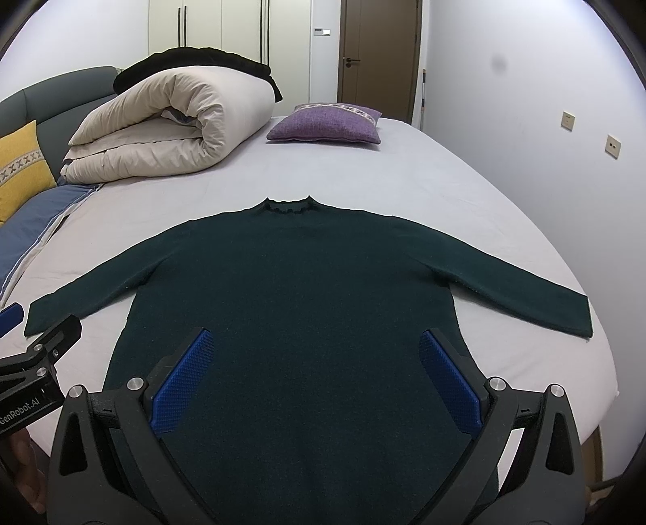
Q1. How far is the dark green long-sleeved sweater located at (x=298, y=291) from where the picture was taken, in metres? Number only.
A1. 0.34

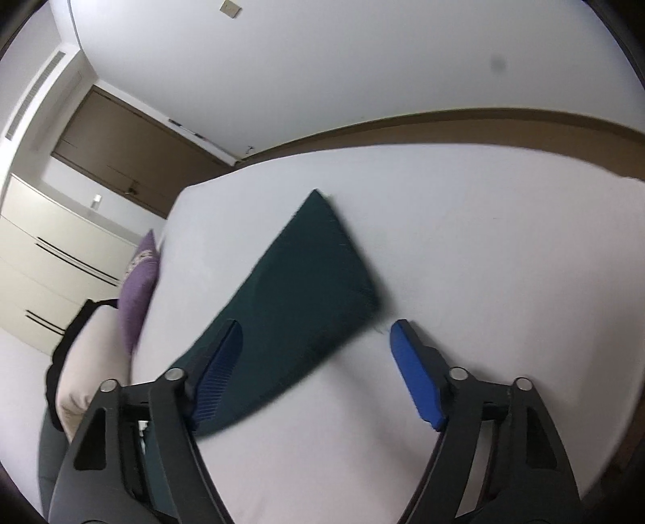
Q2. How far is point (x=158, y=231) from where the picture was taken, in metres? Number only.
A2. 2.18

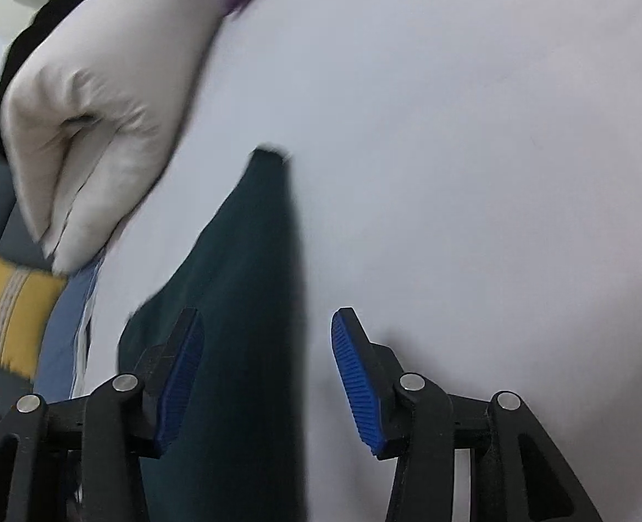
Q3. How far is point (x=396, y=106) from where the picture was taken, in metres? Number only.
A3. 0.14

